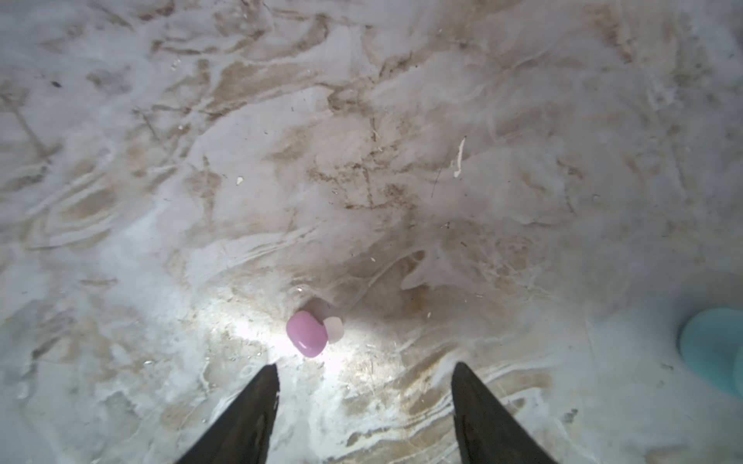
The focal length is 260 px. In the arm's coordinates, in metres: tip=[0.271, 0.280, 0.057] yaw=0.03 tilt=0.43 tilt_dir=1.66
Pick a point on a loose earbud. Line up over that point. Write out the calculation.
Loose earbud: at (306, 333)
Where the gripper would land: (365, 328)
Gap right in the image ~ -0.029 m
Gap up in the image ~ 0.002 m
Image right, in the arm's axes = (cos(yaw), sin(yaw)) = (cos(0.03), sin(0.03)) = (1.000, 0.030)
Image up, in the arm's axes = (-sin(yaw), cos(yaw)) = (-0.030, 1.000)
Move = gap right * image right + gap up * image up = -0.029 * (1.000, 0.030) + 0.002 * (-0.030, 1.000) = (-0.029, 0.001) m
Goal = tip + move = (0.271, 0.280) + (-0.029, 0.001) = (0.242, 0.281) m
Length of the move = sqrt((-0.029)**2 + 0.001**2) = 0.029 m
Lined up before moving (within 0.02 m)? 0.029 >= 0.02, so no
